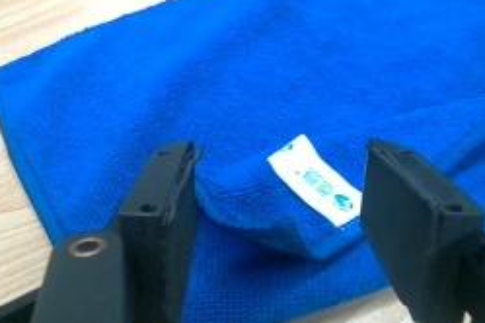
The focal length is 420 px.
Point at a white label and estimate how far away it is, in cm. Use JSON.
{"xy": [306, 174], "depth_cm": 16.9}
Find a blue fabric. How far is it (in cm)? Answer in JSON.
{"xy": [376, 37], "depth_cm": 22.1}
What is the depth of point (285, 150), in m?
0.17
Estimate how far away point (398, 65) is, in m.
0.21
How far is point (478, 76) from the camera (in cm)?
20.4
